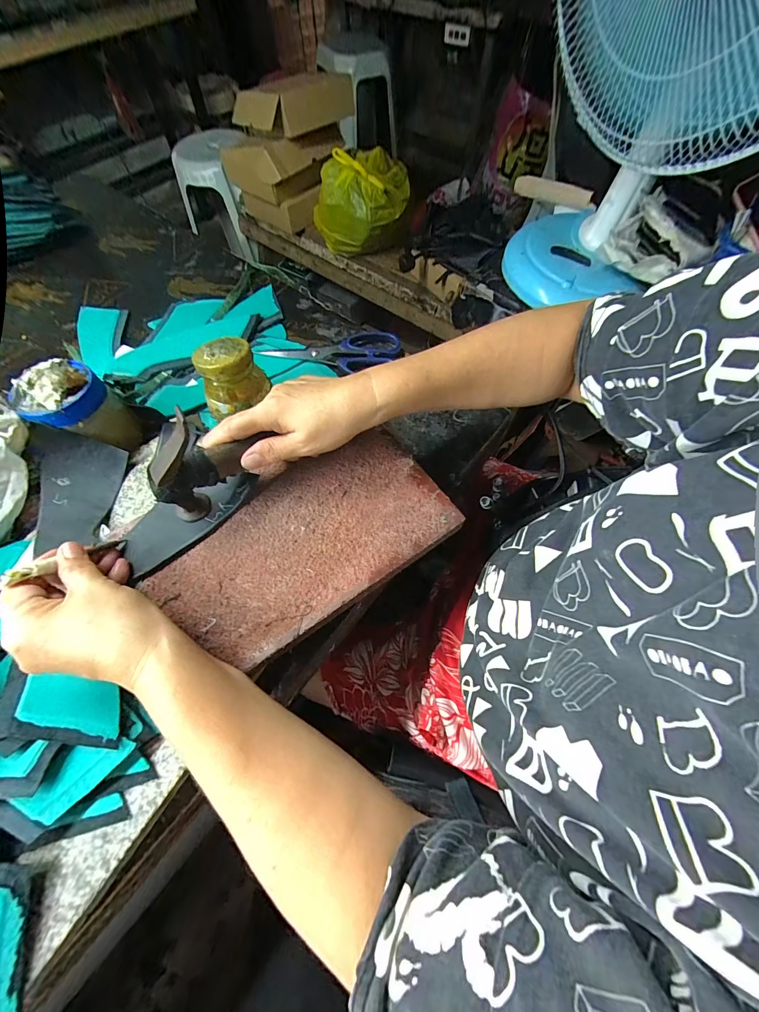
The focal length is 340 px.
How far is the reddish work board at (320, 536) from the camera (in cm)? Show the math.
Opposite edges: (187, 633), (417, 463)
Real size ≈ 25.8 cm
Apparent size = sqrt((417 - 187)^2 + (633 - 463)^2) = 286 px
Distance = focal length * real size / apparent size = 340 * 25.8 / 286 = 30.7 cm
